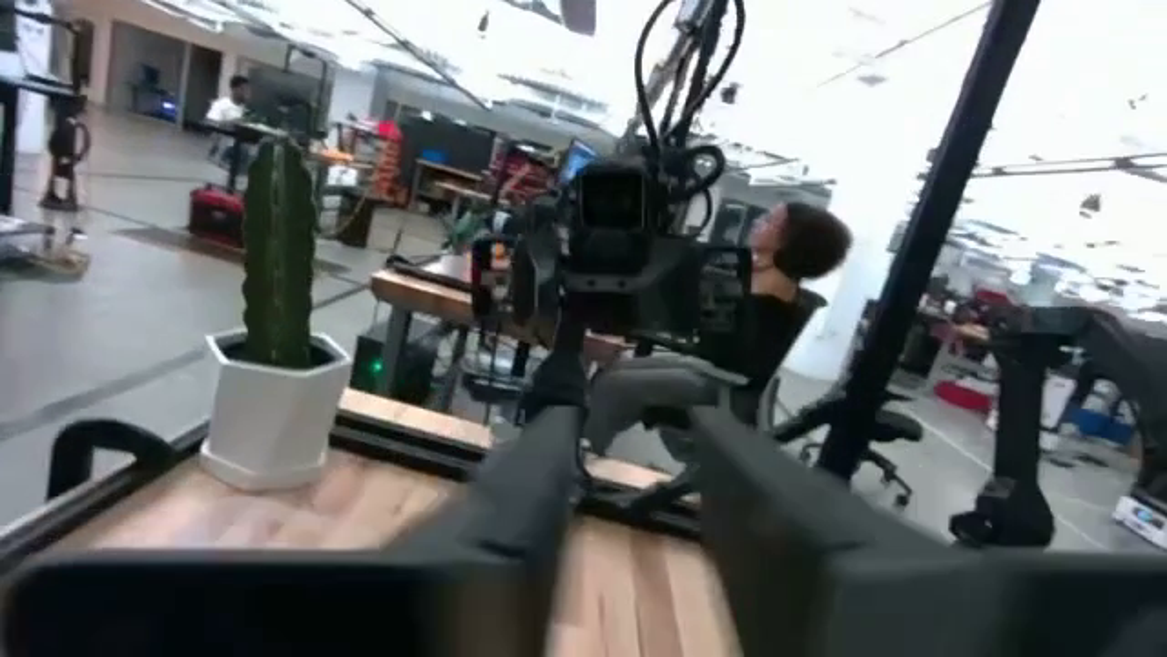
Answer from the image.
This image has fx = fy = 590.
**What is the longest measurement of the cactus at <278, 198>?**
Around 22.9 cm.

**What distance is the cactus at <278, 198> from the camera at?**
Around 57.5 cm.

